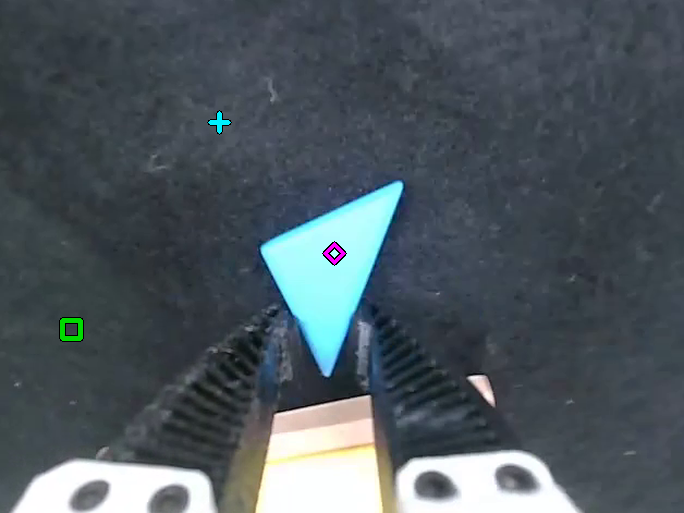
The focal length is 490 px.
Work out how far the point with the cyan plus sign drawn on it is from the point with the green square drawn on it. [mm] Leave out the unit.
75
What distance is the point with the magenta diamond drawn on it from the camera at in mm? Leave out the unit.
119
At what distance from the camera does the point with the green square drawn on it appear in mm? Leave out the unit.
140
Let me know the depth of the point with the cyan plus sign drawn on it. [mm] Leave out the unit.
115
